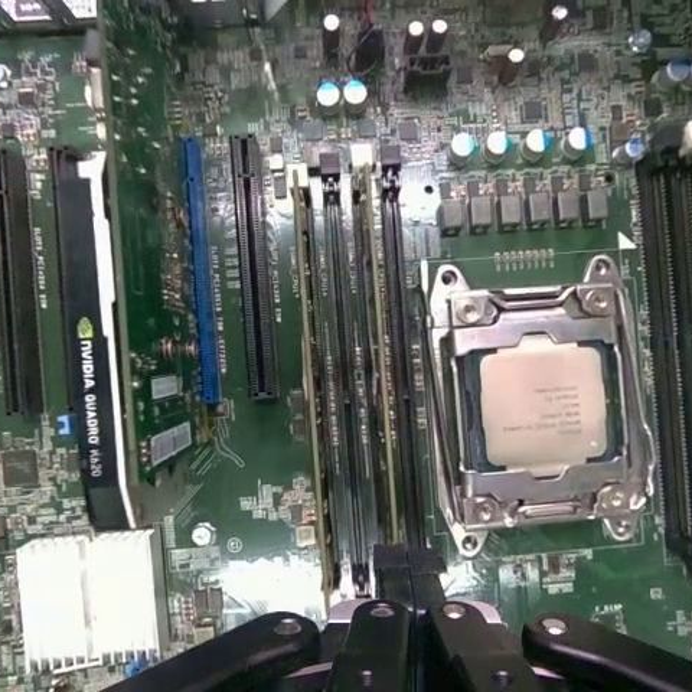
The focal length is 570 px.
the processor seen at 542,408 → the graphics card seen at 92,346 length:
14.2 centimeters
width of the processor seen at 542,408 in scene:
4.4 centimeters
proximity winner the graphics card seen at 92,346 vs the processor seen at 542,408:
The graphics card
